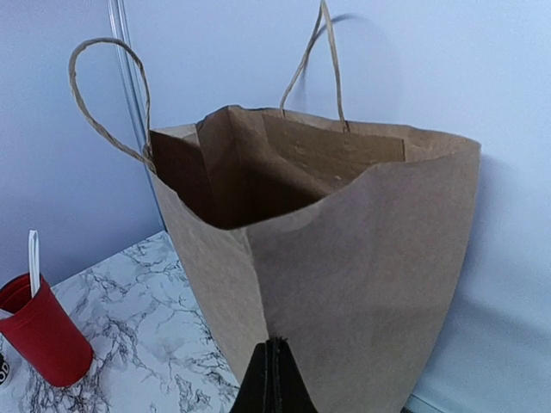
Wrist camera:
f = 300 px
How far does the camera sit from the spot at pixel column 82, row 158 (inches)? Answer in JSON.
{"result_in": 23.0}

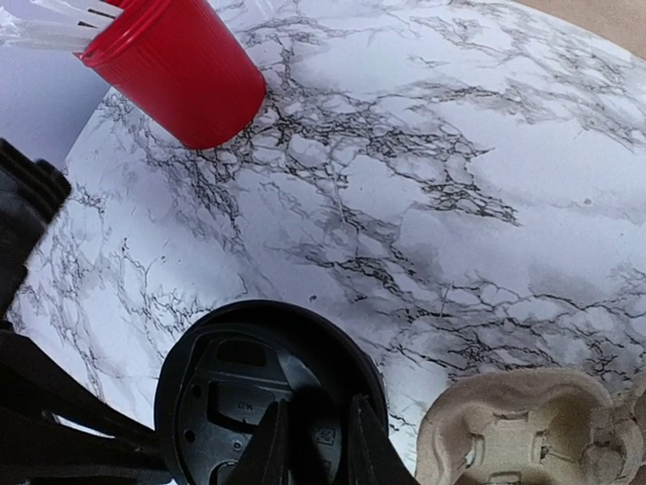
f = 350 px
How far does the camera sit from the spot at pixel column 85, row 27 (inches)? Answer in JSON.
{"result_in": 6.4}

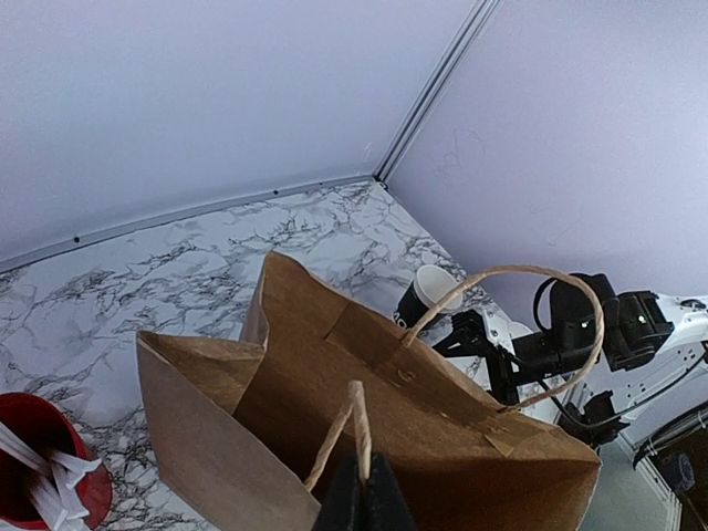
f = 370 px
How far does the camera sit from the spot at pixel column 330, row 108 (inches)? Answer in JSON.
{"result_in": 26.9}

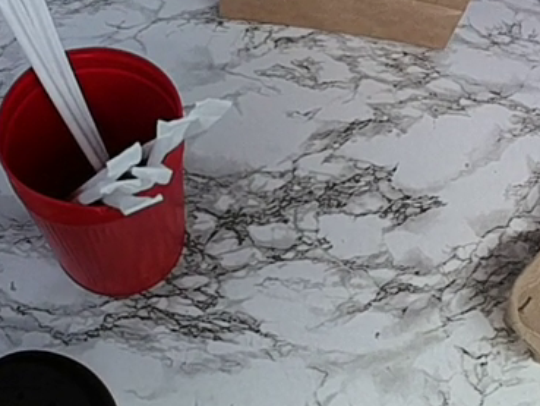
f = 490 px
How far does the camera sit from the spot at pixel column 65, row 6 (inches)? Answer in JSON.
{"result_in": 19.1}

